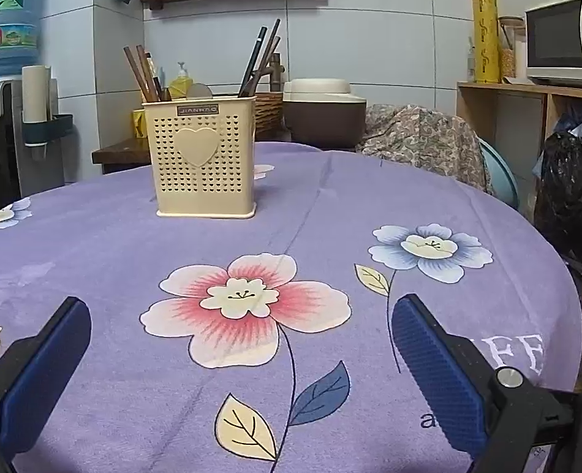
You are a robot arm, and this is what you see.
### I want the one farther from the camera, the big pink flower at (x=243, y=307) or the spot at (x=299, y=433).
The big pink flower at (x=243, y=307)

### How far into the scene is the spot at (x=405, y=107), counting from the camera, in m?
0.988 m

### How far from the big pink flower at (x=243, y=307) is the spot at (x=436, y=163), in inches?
34.0 in

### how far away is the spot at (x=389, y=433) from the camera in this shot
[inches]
7.2 in

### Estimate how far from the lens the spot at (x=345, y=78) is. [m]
1.356 m

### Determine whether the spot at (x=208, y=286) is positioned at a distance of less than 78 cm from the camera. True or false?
True

